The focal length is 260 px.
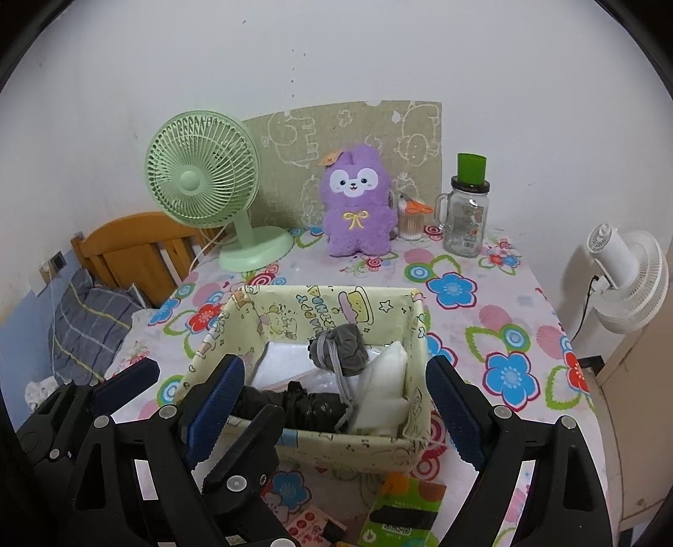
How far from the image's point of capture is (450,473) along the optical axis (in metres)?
0.178

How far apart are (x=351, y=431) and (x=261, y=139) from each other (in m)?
0.574

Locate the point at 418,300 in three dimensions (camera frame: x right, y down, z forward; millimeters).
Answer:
(77, 11, 230)

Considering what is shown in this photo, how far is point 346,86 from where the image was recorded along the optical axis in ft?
1.327

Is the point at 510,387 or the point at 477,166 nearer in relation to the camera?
the point at 510,387

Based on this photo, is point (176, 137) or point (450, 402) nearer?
point (450, 402)

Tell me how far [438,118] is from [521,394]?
50.6cm

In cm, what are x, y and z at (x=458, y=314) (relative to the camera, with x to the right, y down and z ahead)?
(17.5, 3.7, 33.5)

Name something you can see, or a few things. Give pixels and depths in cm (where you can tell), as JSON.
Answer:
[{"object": "green fan", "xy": [201, 188], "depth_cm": 34.8}, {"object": "purple plush toy", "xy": [358, 205], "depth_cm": 44.5}, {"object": "glass jar", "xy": [464, 223]}, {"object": "bench", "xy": [496, 319], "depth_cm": 31.5}, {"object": "fabric basket", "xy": [328, 446], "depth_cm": 14.0}]

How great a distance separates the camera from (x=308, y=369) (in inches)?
11.31

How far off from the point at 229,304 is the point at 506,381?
1.068ft

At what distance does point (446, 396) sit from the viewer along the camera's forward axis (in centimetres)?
9.0

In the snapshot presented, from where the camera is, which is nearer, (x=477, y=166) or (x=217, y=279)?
(x=477, y=166)

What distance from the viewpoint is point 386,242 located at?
467 millimetres

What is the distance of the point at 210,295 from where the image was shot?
444 mm

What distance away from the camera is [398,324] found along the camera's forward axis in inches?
10.37

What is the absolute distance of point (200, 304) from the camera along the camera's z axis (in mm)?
430

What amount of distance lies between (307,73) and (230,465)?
0.595 meters
